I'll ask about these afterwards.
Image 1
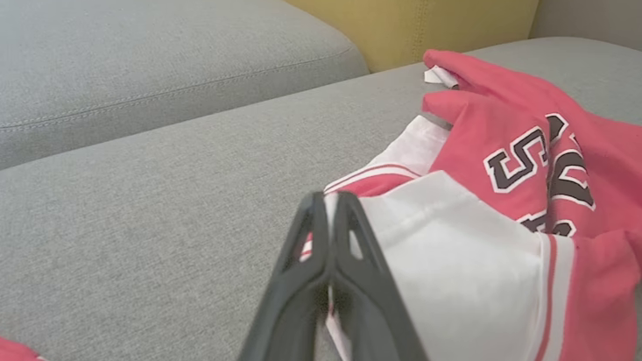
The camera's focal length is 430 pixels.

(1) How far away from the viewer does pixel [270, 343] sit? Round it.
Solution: I'd estimate 7 cm.
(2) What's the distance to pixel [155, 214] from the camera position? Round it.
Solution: 27 cm.
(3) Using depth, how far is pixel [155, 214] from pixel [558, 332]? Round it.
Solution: I get 22 cm.
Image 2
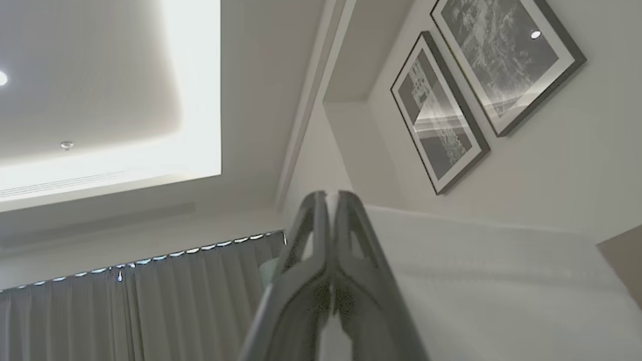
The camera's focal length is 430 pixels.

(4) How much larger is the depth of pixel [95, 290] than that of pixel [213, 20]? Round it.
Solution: Just about 149 cm.
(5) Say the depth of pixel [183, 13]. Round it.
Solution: 208 cm.
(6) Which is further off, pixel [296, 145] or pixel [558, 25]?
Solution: Looks like pixel [296, 145].
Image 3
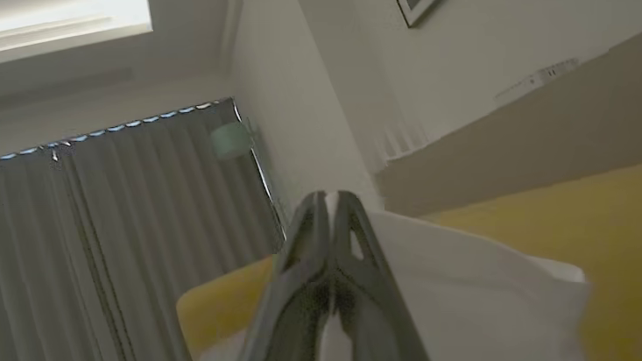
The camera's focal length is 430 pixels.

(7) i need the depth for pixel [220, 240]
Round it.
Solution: I'd say 352 cm.
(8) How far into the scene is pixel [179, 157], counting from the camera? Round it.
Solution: The camera is 357 cm from pixel [179, 157].
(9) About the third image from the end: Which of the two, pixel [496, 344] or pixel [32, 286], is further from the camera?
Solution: Looks like pixel [32, 286].
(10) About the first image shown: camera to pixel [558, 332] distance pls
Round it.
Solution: 15 cm.
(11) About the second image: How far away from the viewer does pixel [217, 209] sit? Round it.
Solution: Around 388 cm.
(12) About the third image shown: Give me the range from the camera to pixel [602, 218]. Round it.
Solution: Somewhere near 58 cm.
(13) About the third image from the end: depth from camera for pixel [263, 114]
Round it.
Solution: It's 40 cm away.
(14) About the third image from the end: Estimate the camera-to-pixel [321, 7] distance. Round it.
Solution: Its depth is about 79 cm.
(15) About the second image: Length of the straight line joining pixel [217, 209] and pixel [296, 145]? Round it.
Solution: I get 123 cm.
